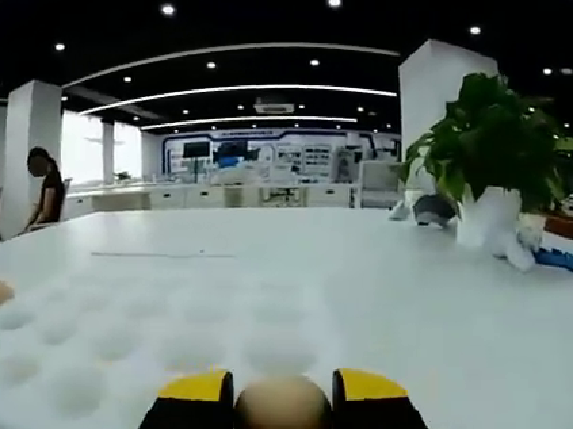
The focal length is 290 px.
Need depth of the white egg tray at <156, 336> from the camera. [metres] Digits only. 0.160
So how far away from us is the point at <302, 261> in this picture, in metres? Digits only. 0.423
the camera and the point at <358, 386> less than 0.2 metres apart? Yes.
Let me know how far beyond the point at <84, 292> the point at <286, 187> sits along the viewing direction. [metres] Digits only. 2.660
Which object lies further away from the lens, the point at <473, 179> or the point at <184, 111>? point at <184, 111>
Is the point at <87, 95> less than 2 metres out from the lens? No.
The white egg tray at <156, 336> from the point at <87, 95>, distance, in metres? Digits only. 6.132
